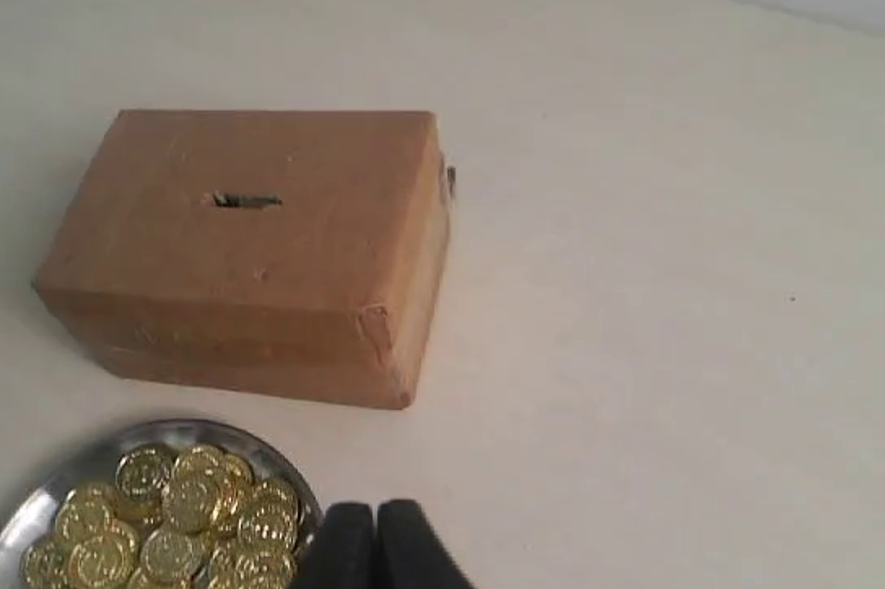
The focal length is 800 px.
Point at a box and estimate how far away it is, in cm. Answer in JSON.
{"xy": [269, 256], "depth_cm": 39.4}
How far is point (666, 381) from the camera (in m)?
0.426
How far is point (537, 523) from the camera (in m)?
0.401
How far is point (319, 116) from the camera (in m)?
0.440
